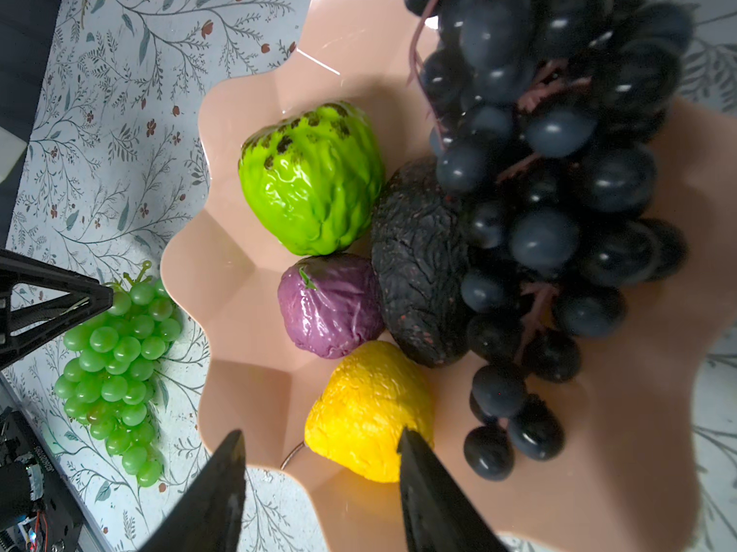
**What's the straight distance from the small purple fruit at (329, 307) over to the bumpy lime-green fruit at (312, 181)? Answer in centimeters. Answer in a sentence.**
The actual distance between the small purple fruit at (329, 307) and the bumpy lime-green fruit at (312, 181) is close to 5.5 centimeters.

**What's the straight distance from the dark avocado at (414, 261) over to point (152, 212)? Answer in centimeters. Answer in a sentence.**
The actual distance between the dark avocado at (414, 261) and point (152, 212) is close to 27.9 centimeters.

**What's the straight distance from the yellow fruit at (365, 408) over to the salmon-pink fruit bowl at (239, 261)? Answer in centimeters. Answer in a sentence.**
The actual distance between the yellow fruit at (365, 408) and the salmon-pink fruit bowl at (239, 261) is close to 11.9 centimeters.

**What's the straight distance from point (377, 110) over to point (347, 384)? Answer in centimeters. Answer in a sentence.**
The actual distance between point (377, 110) and point (347, 384) is close to 13.2 centimeters.

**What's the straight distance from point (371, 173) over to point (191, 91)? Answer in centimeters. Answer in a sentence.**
The actual distance between point (371, 173) and point (191, 91) is close to 23.6 centimeters.

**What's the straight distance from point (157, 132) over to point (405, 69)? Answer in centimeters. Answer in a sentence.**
The actual distance between point (157, 132) and point (405, 69) is close to 26.3 centimeters.

